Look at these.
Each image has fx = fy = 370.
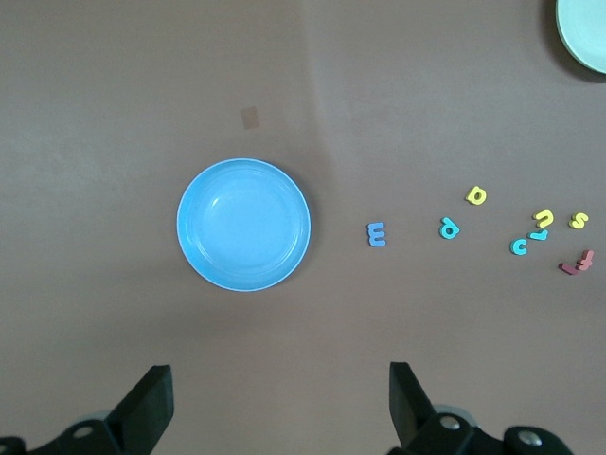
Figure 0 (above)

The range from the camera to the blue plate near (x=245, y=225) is 22.1 in.
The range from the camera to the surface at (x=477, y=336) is 23.2 in.
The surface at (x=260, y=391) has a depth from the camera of 23.7 in.
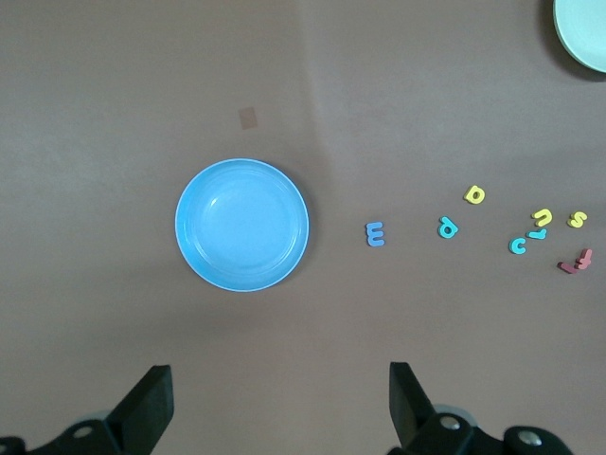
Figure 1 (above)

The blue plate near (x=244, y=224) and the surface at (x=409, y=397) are 18.3 in apart.
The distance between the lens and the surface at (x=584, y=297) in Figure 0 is 22.9 in.
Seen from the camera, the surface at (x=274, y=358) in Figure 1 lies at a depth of 23.4 in.
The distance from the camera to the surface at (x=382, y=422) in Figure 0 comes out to 24.1 in.
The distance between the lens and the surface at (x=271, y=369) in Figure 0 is 23.5 in.
